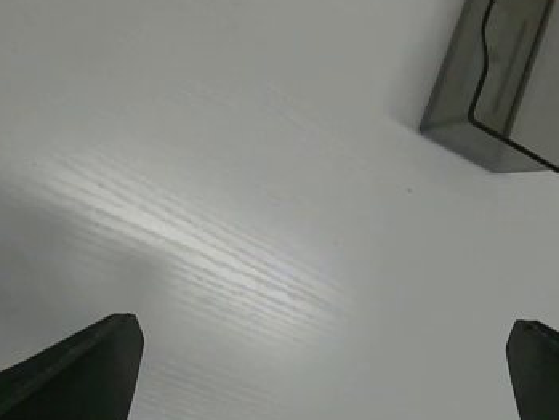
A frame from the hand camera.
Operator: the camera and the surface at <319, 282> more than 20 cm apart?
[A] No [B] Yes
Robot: [B] Yes
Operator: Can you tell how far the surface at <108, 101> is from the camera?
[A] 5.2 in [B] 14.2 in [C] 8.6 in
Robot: [B] 14.2 in
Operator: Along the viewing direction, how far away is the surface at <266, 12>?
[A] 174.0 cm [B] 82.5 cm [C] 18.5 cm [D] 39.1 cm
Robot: [D] 39.1 cm
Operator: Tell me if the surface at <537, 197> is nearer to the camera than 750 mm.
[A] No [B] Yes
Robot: [B] Yes
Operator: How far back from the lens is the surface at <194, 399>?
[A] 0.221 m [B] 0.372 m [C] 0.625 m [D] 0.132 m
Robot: [B] 0.372 m
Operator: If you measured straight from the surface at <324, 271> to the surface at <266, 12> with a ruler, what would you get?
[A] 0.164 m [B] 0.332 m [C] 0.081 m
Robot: [A] 0.164 m
